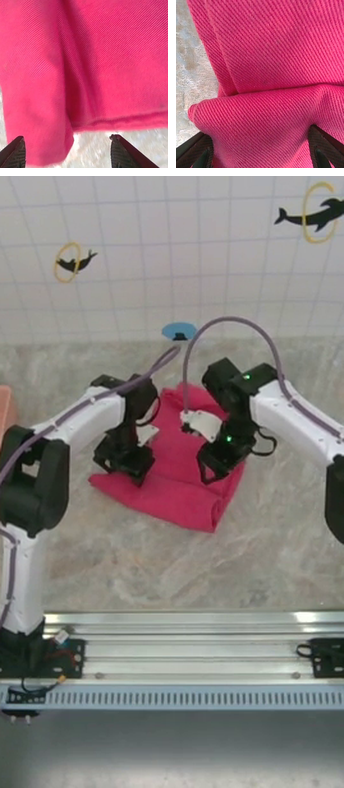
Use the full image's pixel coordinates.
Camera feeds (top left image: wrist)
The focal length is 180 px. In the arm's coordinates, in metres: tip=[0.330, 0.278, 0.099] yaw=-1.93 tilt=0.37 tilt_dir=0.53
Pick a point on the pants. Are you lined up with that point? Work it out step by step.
Pants: at (121, 39)
Going straight down, the gripper lands at: (90, 101)
Gap right in the picture ≈ 0.024 m
Gap up in the picture ≈ 0.055 m
Picture right, in the arm's axes = (cos(yaw), sin(yaw)) = (cos(-1.93), sin(-1.93)) = (-0.352, -0.936)
Picture up, in the arm's axes = (-sin(yaw), cos(yaw)) = (0.936, -0.352)
Move = gap right × picture right + gap up × picture up = 0.024 × (-0.352, -0.936) + 0.055 × (0.936, -0.352) = (0.043, -0.042) m
New position = tip + move = (0.330, 0.278) + (0.043, -0.042) = (0.373, 0.236) m
Length of the move = √(0.043² + (-0.042)²) = 0.060 m
Lined up (within 0.02 m)? 0.060 ≥ 0.02, so no
